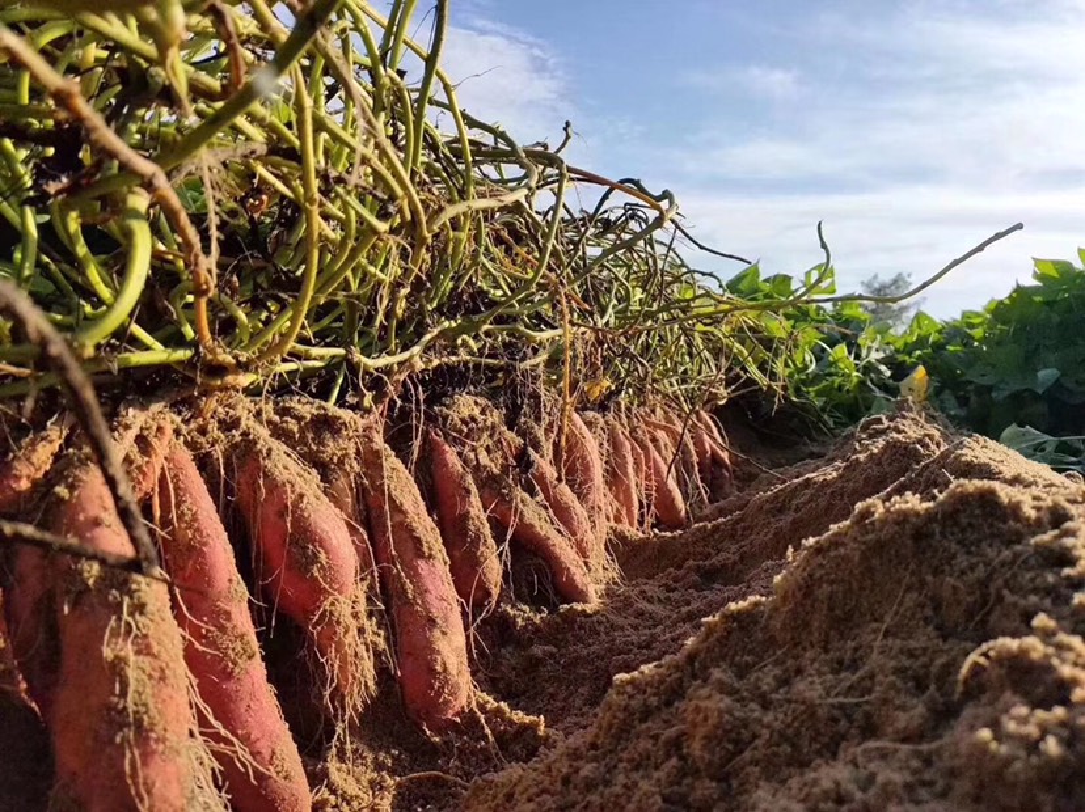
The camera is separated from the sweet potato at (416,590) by 747 millimeters.
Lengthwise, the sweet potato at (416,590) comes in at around 180 millimeters.
